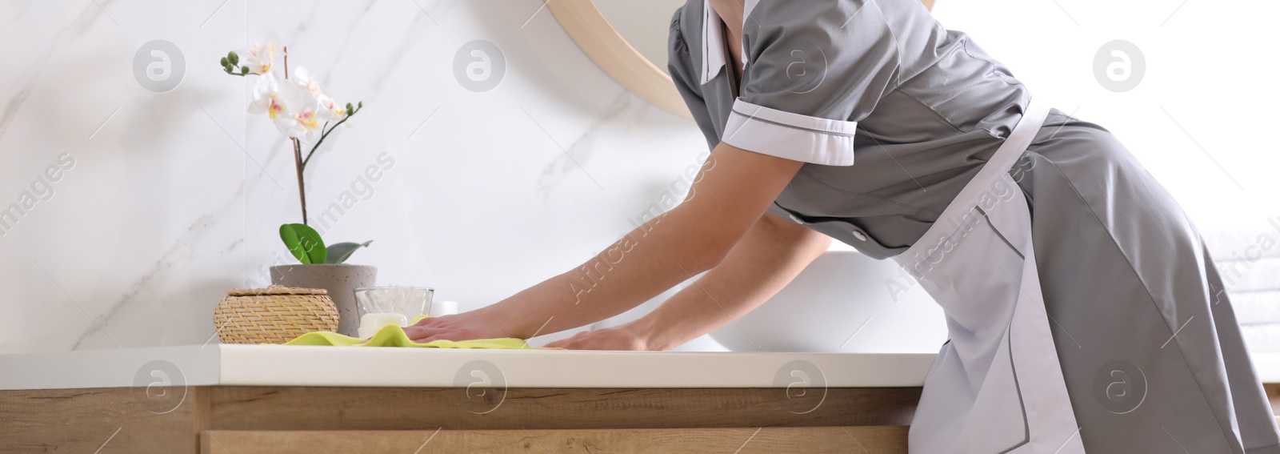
| farther from lens, the gray planter or the point at (716, 383) | The gray planter |
| the woven basket lid camera distance | 1.54 meters |
| the wicker basket z-depth | 1.53 meters |
| the yellow cleaning cloth camera depth | 1.23 meters |
| the point at (1099, 359) depth estimate | 1.28 meters |
